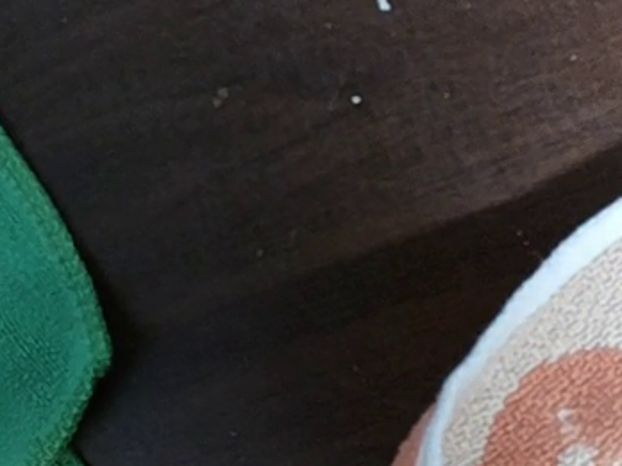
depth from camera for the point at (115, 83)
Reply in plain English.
Approximately 128 mm.

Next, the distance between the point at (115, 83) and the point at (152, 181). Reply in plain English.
I get 25 mm.

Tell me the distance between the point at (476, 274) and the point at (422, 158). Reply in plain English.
Straight line: 26 mm.

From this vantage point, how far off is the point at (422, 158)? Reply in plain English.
118 mm.

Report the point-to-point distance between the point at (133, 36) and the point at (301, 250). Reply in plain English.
I get 61 mm.

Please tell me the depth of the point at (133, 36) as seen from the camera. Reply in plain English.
About 127 mm from the camera.

